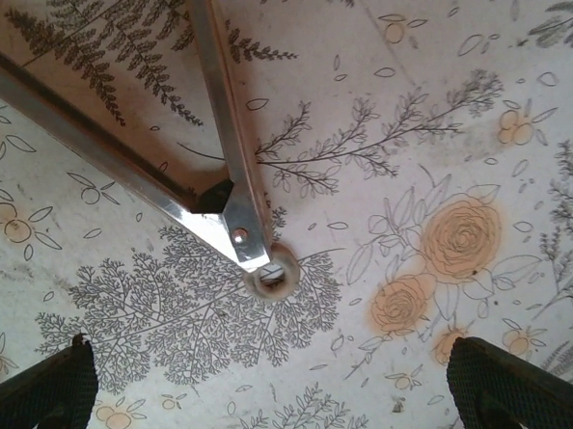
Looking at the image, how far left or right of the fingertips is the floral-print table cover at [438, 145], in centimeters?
right by 6.9 centimeters

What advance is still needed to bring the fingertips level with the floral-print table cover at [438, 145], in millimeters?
85 millimeters

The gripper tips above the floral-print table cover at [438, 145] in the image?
no

